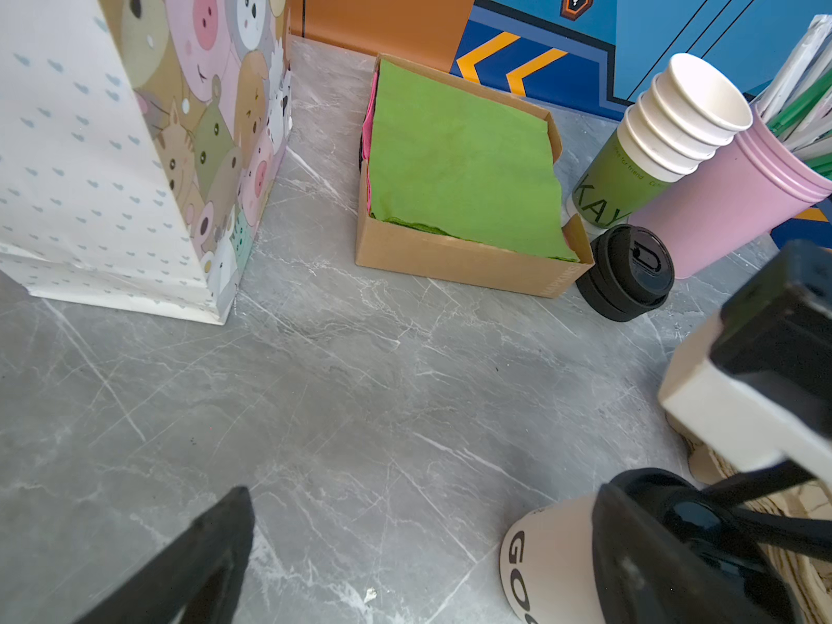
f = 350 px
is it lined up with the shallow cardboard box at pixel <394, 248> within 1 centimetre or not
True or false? False
